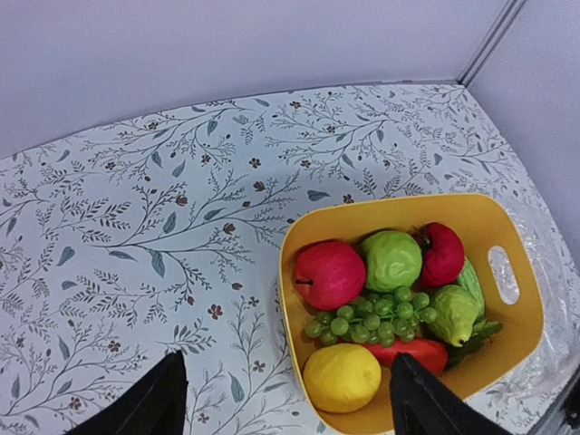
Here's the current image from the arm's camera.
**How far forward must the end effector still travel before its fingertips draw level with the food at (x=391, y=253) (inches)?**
8.2 in from the fingertips.

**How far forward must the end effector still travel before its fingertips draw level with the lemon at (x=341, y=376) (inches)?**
4.1 in from the fingertips.

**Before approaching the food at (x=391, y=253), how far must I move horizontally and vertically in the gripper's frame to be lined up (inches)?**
In the gripper's frame, pointing the fingers straight at the food at (x=391, y=253) calls for a shift of 4.4 in right and 3.5 in down.

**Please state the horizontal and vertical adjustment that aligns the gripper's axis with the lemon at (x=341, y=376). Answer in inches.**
The sideways and vertical offset from the gripper's axis to the lemon at (x=341, y=376) is 1.9 in right and 6.2 in down.

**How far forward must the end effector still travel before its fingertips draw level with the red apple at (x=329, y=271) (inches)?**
7.3 in from the fingertips.

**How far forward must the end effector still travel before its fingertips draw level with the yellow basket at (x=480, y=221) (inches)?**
10.0 in from the fingertips.

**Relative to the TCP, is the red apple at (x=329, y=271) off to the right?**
yes

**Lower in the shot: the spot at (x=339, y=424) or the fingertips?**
In the shot, the spot at (x=339, y=424) appears lower than the fingertips.

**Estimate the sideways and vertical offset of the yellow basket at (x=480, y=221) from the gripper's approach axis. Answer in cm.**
It's 25.4 cm right and 7.4 cm down.

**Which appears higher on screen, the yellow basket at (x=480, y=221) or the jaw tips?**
In the frame, the yellow basket at (x=480, y=221) appears higher than the jaw tips.

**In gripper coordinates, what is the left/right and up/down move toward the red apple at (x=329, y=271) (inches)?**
The gripper should go 1.6 in right and 3.7 in down.

